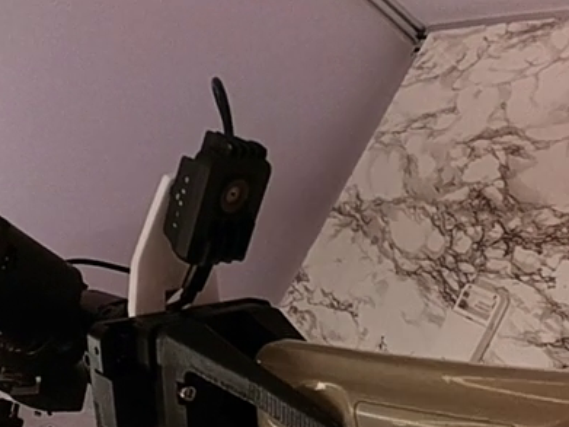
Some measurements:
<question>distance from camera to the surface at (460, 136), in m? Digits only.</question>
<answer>0.627</answer>
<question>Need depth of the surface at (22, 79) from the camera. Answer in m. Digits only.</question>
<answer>0.644</answer>
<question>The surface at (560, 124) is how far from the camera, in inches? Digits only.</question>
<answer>19.4</answer>
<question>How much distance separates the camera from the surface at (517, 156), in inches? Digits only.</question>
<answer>20.8</answer>
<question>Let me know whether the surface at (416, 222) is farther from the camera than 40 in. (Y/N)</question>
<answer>N</answer>
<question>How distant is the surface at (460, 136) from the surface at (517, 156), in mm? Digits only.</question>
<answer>110</answer>
